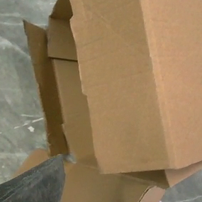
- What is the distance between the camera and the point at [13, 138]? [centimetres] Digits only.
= 43.0
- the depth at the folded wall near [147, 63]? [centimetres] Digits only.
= 19.4
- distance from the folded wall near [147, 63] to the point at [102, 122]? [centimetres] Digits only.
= 5.4
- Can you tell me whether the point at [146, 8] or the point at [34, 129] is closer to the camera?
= point at [146, 8]
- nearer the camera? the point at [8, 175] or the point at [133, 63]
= point at [133, 63]
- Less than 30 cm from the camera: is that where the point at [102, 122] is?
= Yes.
